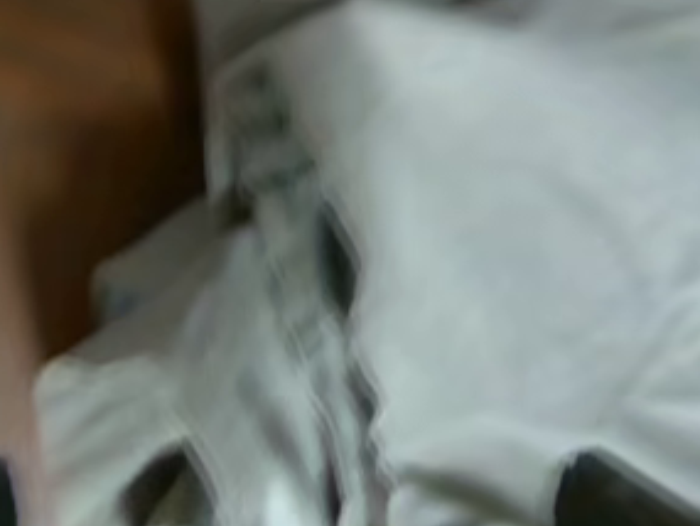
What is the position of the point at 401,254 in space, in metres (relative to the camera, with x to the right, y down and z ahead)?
(0.013, -0.003, 0.211)

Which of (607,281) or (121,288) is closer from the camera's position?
(121,288)

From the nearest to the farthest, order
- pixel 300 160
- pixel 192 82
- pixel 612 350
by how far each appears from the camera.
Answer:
pixel 300 160, pixel 192 82, pixel 612 350

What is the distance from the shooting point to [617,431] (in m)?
0.253

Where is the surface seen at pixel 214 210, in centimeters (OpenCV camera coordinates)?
(-3.6, -1.4, 20.9)

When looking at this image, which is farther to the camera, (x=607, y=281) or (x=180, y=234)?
(x=607, y=281)

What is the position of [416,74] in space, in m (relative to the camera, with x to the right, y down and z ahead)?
(0.017, -0.049, 0.206)

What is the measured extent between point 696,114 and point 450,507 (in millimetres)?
135

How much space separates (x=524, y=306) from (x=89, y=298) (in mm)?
121

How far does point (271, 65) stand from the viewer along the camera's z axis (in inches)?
7.88

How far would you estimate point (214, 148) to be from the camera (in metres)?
0.206

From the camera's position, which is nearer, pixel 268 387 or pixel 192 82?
pixel 268 387

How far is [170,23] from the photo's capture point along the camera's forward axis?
0.222m

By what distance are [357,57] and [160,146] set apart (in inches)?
2.45

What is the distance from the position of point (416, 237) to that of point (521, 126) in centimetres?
4.4

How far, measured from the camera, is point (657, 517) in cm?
7.8

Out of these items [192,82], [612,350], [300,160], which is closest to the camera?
[300,160]

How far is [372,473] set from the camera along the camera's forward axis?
0.220 m

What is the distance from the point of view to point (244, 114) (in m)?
0.203

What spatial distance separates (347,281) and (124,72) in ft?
0.279

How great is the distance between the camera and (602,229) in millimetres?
239

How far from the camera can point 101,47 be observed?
21.3 centimetres

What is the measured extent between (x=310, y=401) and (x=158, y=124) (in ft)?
0.288
